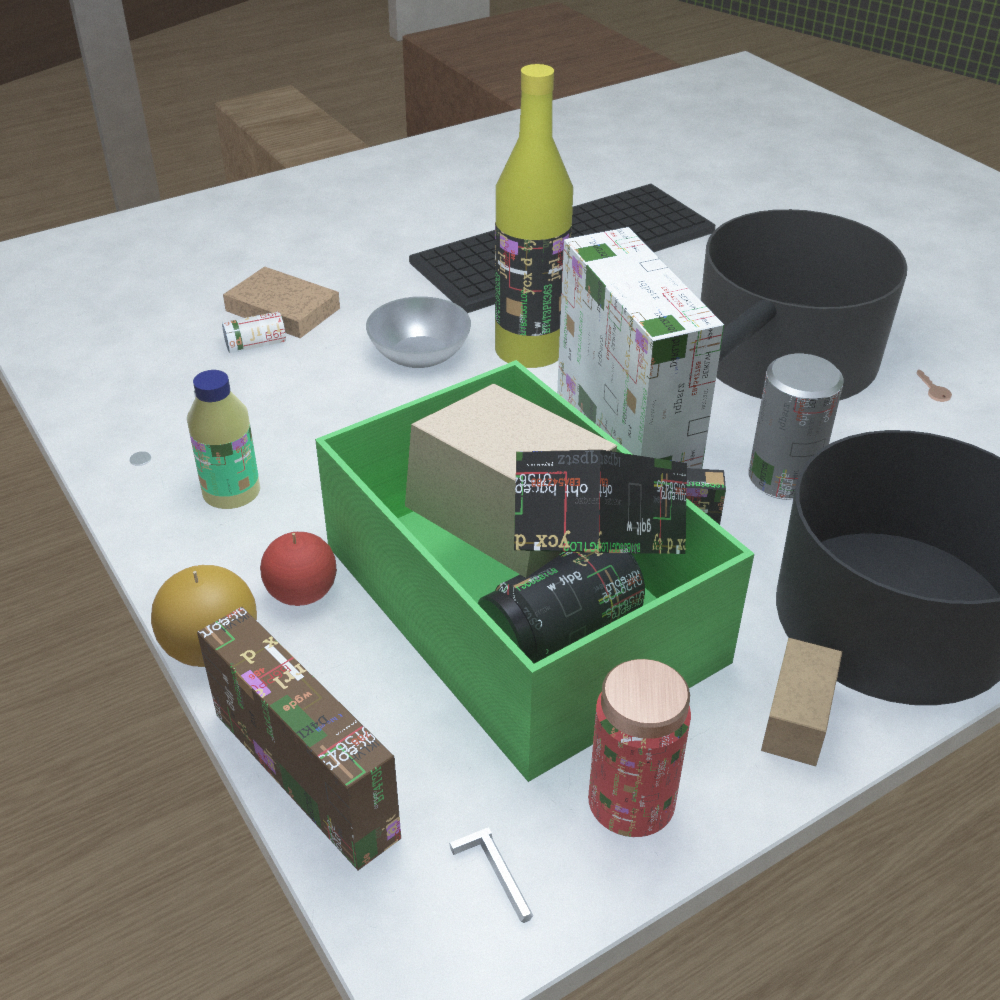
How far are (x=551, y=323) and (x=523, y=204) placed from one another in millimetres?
139

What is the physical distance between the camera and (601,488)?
2.603ft

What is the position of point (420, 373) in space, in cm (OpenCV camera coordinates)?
(-8.3, -13.2, 124.6)

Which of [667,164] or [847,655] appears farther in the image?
[667,164]

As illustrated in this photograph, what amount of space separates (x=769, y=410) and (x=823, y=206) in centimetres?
59.5

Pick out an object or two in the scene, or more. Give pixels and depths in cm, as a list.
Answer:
- key [935,389]: 122.4 cm
- box [482,468]: 90.3 cm

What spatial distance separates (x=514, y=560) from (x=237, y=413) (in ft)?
0.957

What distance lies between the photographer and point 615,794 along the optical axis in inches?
31.33

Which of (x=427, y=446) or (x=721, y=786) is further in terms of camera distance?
(x=427, y=446)

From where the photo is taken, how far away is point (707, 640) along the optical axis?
0.901 meters

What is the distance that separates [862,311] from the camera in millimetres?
1142

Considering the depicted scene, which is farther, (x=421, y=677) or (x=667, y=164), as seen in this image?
(x=667, y=164)

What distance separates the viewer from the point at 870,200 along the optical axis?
60.83 inches

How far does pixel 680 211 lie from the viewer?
148.3 centimetres

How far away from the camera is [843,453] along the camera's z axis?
38.91 inches

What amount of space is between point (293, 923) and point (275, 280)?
855 mm

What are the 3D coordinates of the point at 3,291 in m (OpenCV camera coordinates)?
(-0.567, -0.238, 1.364)

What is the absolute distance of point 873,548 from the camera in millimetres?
1043
